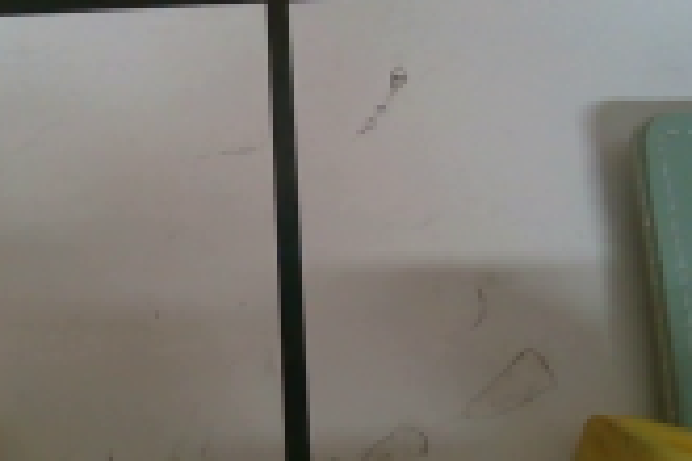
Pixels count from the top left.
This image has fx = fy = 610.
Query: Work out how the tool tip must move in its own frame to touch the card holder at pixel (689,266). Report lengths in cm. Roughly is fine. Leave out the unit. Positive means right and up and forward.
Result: (6, 2, 1)
